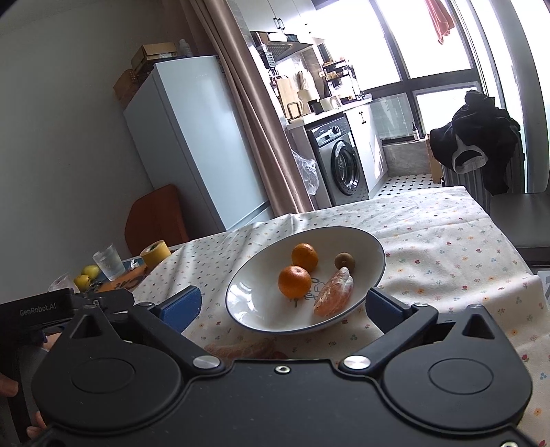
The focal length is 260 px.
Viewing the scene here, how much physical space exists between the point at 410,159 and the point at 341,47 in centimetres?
146.1

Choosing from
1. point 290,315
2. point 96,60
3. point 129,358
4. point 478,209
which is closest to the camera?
point 129,358

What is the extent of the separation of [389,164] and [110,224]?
2659mm

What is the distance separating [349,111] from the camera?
203.1cm

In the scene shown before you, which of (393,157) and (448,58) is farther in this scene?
(393,157)

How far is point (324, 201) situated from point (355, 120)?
0.947 meters

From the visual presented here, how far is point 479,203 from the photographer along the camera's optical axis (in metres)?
0.939

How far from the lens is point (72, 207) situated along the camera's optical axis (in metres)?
1.019

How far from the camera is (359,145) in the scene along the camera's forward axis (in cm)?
212.2

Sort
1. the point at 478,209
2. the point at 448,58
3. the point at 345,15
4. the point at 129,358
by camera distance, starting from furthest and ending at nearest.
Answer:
the point at 345,15 > the point at 448,58 > the point at 478,209 > the point at 129,358

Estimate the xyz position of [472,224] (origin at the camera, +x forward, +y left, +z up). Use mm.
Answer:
(304, -281, 4)

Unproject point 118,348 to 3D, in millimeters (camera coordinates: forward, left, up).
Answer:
(55, 45, -34)

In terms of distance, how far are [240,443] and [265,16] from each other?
2225 mm

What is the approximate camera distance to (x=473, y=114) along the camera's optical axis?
2.525 feet

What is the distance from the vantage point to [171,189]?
46.33 inches

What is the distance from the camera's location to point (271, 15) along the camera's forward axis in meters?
1.541

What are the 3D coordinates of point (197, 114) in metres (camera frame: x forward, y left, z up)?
(1.035, 0.384, 0.506)

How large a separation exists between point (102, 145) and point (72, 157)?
0.199 meters

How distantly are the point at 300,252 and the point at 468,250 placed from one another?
0.751ft

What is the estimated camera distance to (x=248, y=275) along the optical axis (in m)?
0.364

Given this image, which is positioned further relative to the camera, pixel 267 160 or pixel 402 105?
pixel 402 105

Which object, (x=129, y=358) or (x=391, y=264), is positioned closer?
(x=129, y=358)

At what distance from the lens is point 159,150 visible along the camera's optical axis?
1144mm
